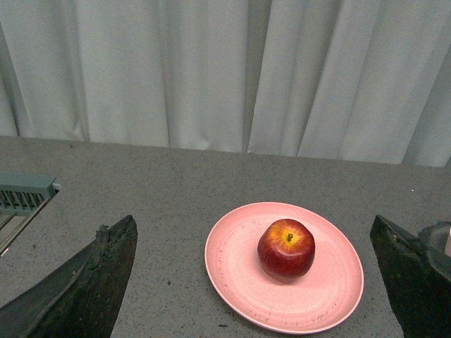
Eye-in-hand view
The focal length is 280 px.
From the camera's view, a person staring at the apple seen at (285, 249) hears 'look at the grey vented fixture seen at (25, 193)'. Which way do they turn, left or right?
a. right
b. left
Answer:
b
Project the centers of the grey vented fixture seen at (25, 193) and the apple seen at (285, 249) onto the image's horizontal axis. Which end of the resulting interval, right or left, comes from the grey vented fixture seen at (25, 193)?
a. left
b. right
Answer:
a
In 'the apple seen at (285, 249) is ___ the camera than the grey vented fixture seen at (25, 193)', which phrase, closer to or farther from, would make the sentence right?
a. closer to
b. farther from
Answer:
a
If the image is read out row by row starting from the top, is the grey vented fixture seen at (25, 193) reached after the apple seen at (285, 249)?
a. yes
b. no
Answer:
b
